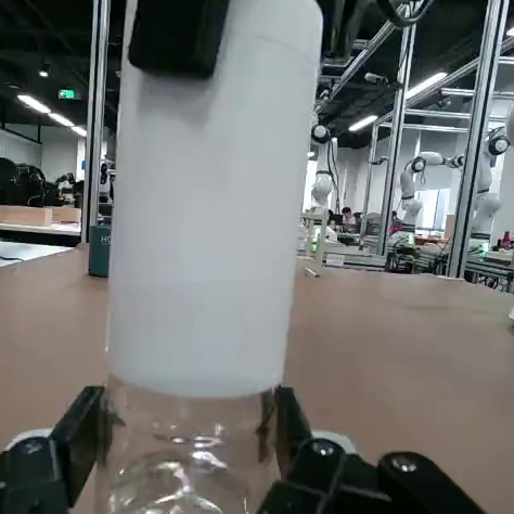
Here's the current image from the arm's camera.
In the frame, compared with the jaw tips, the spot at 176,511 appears lower.
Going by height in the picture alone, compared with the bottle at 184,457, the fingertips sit higher.
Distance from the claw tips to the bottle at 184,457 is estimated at 2.8 centimeters.
